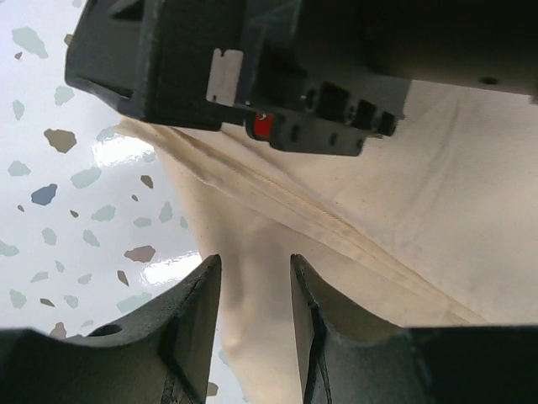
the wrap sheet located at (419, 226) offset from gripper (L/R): Right 90 mm.
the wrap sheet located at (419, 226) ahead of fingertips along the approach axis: 32 mm.
